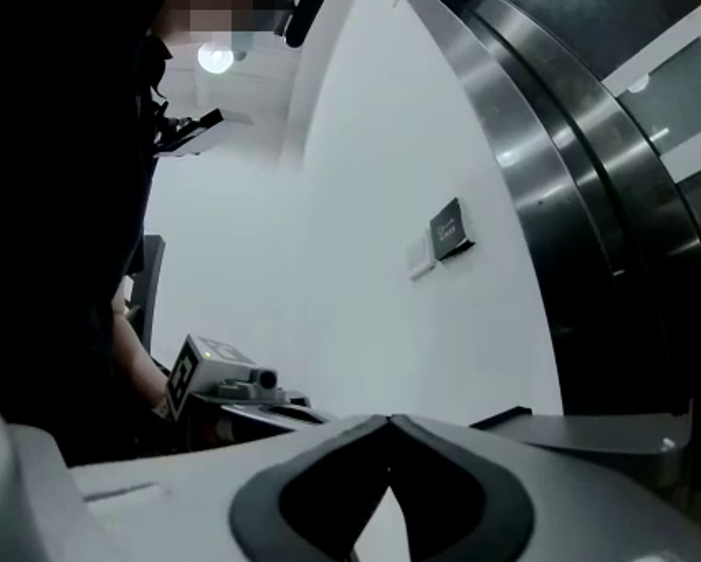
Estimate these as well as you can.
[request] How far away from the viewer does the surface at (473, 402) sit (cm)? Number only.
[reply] 33
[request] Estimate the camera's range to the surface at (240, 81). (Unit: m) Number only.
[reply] 3.37
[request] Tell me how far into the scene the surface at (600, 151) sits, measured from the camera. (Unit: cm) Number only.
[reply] 17
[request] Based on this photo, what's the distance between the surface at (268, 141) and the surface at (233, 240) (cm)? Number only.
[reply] 190
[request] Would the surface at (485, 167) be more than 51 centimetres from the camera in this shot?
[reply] no
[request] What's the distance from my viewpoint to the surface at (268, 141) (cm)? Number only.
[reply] 382
